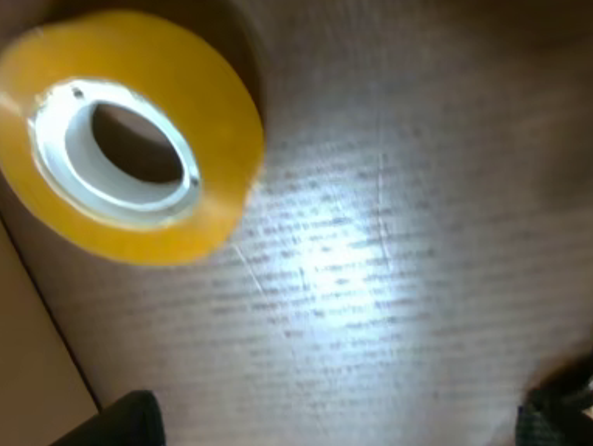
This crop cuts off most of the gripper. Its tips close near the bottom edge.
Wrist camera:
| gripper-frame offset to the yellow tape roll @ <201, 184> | left 2.9 centimetres, up 3.8 centimetres and forward 3.3 centimetres |
